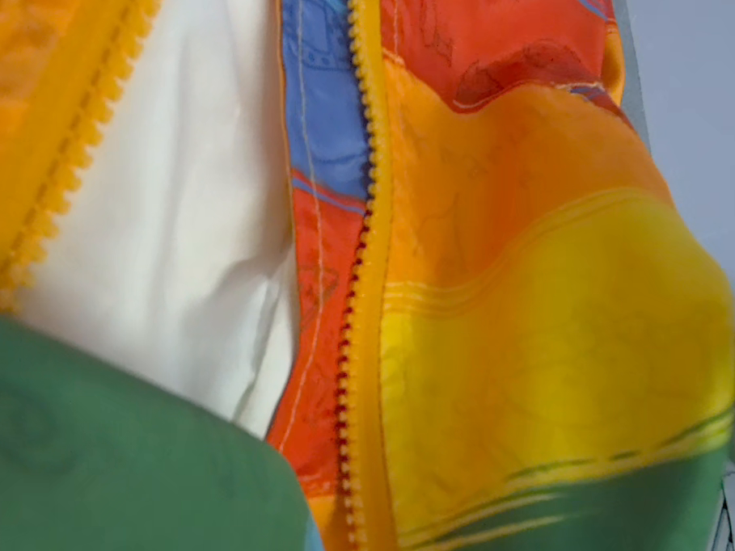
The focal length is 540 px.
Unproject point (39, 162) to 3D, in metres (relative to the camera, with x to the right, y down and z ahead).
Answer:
(-0.042, -0.014, 0.065)

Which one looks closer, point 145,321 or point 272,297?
point 145,321

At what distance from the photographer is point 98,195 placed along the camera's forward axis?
0.071 m

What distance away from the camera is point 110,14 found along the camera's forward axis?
74mm

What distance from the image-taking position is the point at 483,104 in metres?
0.170

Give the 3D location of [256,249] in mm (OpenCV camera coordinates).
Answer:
(-21, -4, 101)

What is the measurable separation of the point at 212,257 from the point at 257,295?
11mm

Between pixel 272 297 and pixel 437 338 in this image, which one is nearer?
pixel 272 297

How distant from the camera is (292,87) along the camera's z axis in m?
0.115

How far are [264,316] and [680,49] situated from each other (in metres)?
0.495

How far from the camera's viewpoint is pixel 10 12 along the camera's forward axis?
65mm

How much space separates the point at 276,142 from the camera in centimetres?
11.0

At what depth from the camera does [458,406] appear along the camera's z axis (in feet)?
0.384

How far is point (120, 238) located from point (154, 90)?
0.88 inches

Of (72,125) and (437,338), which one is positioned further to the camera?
(437,338)

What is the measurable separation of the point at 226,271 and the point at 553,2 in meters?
0.156

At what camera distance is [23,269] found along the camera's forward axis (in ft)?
0.204

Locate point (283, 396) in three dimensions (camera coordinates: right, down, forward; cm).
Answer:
(-1.7, 2.2, 10.2)

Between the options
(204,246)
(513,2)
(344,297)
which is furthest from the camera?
(513,2)

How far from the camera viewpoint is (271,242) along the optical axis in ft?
0.340

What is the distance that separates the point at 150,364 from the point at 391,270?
0.206 feet

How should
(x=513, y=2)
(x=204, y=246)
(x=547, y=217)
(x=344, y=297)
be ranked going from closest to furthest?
(x=204, y=246) < (x=344, y=297) < (x=547, y=217) < (x=513, y=2)

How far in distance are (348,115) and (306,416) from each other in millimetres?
62
